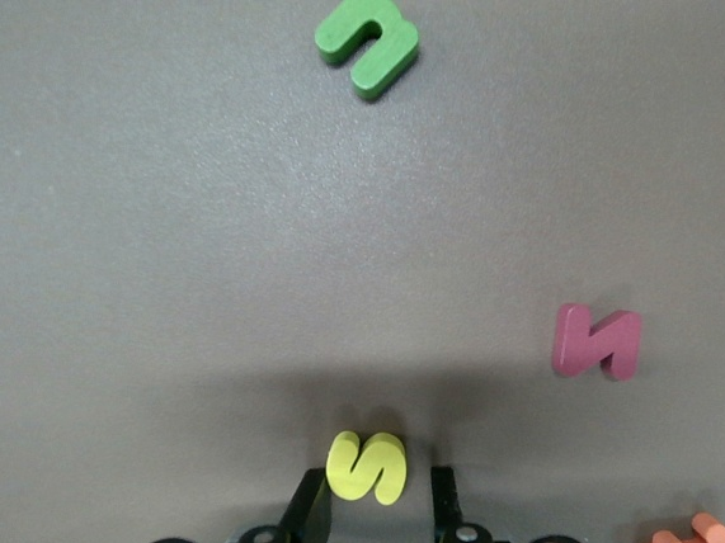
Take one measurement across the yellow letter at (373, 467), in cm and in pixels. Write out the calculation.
True span ≈ 2.4 cm
Edges: (326, 466), (405, 469)
Span in pixels = √((405 − 326)² + (469 − 466)²) = 79 px
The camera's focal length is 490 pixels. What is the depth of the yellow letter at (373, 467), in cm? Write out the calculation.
Distance from the camera = focal length × true span ÷ span in pixels = 490 × 2.4 ÷ 79 = 14.9 cm
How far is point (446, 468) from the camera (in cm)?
15.6
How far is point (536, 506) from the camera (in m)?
0.16
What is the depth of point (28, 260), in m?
0.14
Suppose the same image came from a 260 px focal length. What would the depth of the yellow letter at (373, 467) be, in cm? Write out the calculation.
Distance from the camera = focal length × true span ÷ span in pixels = 260 × 2.4 ÷ 79 = 7.9 cm
